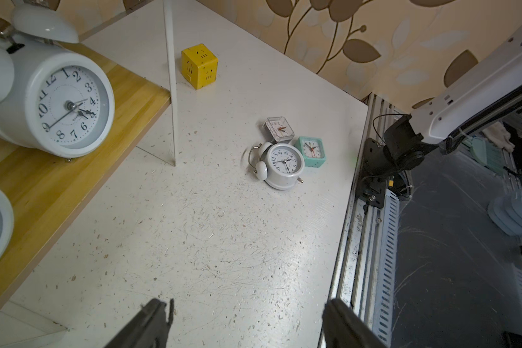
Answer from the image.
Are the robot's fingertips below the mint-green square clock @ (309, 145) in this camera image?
Yes.

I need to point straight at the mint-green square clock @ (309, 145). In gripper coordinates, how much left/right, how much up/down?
It's 5.8 inches to the right and 1.9 inches down.

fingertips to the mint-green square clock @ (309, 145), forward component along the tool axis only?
Close to 16.4 inches.

